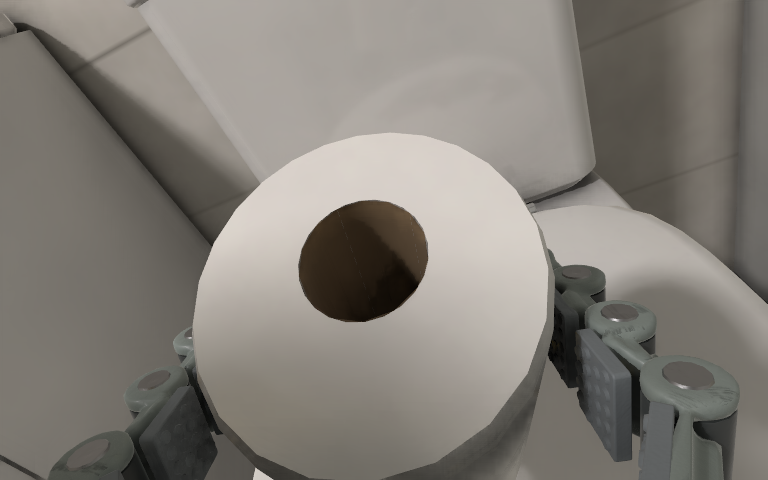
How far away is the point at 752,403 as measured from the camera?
226mm

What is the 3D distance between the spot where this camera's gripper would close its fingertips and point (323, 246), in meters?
0.037

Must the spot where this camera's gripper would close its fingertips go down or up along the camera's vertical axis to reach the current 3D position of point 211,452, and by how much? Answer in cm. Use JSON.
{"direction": "down", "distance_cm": 3.0}

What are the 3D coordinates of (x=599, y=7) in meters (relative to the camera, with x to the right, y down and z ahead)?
(0.270, -0.292, 0.539)

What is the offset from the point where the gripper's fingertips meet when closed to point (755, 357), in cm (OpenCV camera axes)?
(20.9, 4.1, 9.5)

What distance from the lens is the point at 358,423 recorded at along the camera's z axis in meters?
0.082

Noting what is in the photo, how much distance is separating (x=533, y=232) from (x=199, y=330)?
0.084 metres

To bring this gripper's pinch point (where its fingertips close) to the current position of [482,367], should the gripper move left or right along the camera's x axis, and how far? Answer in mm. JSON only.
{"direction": "right", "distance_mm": 18}

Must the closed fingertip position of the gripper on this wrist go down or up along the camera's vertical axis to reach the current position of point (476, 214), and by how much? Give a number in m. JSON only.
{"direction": "up", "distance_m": 0.032}

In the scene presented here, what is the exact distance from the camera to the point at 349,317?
5.94 inches

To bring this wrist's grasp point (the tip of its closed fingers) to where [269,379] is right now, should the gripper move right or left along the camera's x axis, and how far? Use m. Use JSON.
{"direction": "left", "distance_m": 0.026}

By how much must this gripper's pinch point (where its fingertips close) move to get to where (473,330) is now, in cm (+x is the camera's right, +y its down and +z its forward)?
(1.7, -0.6, -5.7)

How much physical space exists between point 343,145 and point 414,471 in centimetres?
10.0

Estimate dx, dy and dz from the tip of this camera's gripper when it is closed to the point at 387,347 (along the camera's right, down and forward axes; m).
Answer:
(-0.001, -0.002, -0.056)

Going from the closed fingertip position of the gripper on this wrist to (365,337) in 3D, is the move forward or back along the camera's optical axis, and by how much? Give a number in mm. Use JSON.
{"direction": "back", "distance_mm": 54}

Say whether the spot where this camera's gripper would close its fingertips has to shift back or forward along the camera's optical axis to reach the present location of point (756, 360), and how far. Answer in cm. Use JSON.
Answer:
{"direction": "forward", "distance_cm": 9.4}

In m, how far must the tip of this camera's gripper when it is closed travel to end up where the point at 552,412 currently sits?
0.173

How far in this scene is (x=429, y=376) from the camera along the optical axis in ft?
0.281

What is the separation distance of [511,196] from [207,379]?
0.282ft

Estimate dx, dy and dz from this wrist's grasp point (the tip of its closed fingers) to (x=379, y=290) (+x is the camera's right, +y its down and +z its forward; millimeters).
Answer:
(-3, -7, 7)
